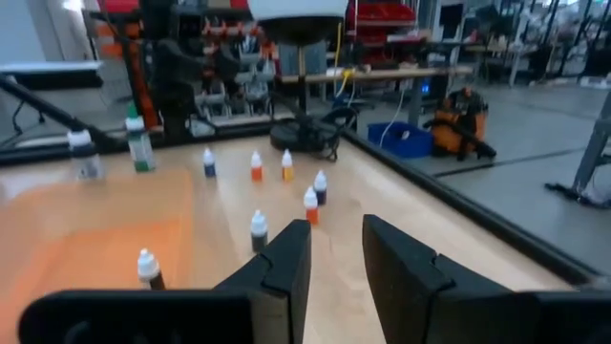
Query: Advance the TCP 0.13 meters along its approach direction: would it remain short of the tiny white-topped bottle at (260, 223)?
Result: yes
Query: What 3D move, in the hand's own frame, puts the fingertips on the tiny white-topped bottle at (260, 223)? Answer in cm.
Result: 6.2 centimeters left / 11.2 centimeters down / 20.0 centimeters forward
